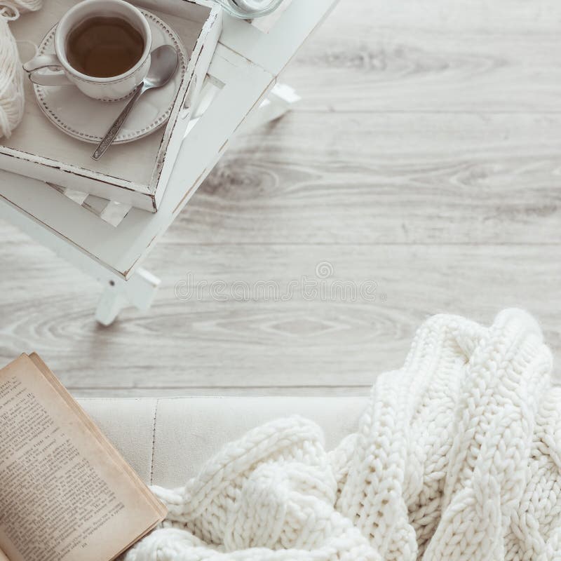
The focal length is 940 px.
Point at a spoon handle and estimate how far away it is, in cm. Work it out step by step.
Pixel: (116, 125)
Edges: (94, 159), (142, 85)
Apparent size = √((142 − 94)² + (159 − 85)²) = 88 px
True size ≈ 8.9 cm
Depth = focal length × true size ÷ apparent size = 940 × 8.9 ÷ 88 = 95.1 cm
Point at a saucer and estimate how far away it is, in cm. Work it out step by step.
Pixel: (104, 113)
Edges: (49, 119), (184, 74)
Apparent size = √((184 − 49)² + (119 − 74)²) = 142 px
True size ≈ 14.4 cm
Depth = focal length × true size ÷ apparent size = 940 × 14.4 ÷ 142 = 95.3 cm
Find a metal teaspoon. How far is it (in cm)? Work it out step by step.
Pixel: (151, 81)
Edges: (93, 158), (173, 48)
Apparent size = √((173 − 93)² + (158 − 48)²) = 136 px
True size ≈ 13.9 cm
Depth = focal length × true size ÷ apparent size = 940 × 13.9 ÷ 136 = 96.1 cm
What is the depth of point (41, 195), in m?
0.965
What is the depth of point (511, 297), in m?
1.356
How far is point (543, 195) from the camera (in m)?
1.400
